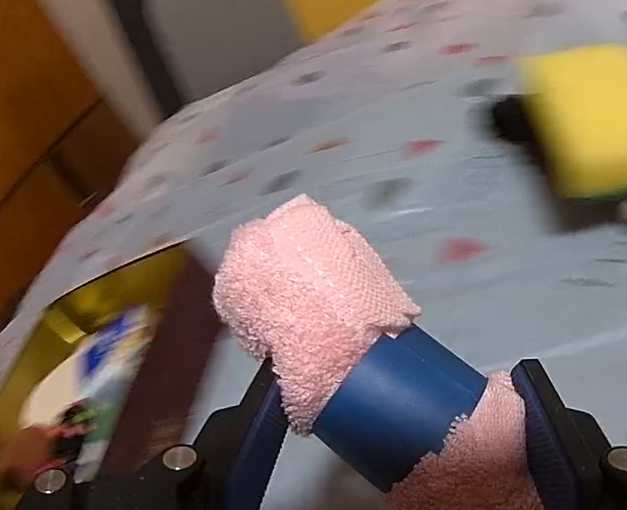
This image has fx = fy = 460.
What's the camera depth reading for the surface at column 58, row 132? A rough figure will do.
approx. 51 inches

What's the camera depth reading for the surface at column 475, row 264? A rough figure will do.
approx. 9 inches

What's the camera depth reading for the rolled pink towel @ column 329, row 316? A rough figure will do.
approx. 4 inches

What's the camera depth reading for the surface at column 208, row 194? A rough figure will do.
approx. 21 inches

What's the camera depth reading for the surface at column 93, row 196? A rough figure will do.
approx. 54 inches

What's the camera depth reading for the surface at column 54, row 237? A rough figure will do.
approx. 49 inches

Is the surface at column 180, row 378 nearer the camera than the surface at column 312, row 264 is? Reply YES or NO.
NO

how far apart the surface at column 475, row 264 and the rolled pink towel @ column 329, row 316
A rough figure will do.
approx. 6 inches

